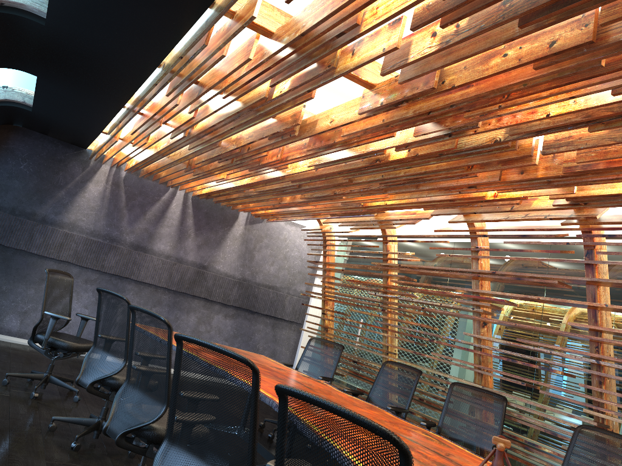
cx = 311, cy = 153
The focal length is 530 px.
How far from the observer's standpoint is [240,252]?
9.75 m

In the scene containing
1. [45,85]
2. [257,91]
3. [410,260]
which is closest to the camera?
[257,91]

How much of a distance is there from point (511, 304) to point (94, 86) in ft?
15.4

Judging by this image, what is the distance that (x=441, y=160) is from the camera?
14.4 feet

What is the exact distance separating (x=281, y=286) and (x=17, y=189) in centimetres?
480

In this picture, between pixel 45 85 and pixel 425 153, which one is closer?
pixel 425 153

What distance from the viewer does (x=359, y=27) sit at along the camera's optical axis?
2858 mm

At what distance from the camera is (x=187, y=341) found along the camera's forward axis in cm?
256

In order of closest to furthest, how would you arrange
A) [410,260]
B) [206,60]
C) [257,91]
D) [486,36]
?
1. [486,36]
2. [206,60]
3. [257,91]
4. [410,260]

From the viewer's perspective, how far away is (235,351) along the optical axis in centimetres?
676

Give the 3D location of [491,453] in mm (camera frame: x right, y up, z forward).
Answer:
(1152, -1917, 3396)

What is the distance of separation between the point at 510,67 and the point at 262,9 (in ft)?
5.15

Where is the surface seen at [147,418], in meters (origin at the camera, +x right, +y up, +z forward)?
(-1.02, -1.65, 3.32)

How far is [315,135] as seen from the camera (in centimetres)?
459

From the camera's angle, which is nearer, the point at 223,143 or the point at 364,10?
the point at 364,10

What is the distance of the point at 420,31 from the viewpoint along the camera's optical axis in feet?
9.85

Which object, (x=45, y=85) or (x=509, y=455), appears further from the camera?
(x=45, y=85)

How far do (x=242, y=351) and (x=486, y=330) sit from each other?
123 inches

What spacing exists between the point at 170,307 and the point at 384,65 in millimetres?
7181

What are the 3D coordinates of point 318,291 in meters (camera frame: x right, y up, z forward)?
(0.15, -2.69, 10.33)

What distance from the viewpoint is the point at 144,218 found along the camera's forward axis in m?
9.00

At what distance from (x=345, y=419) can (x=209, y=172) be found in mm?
5814

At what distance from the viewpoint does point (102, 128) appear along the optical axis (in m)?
6.87
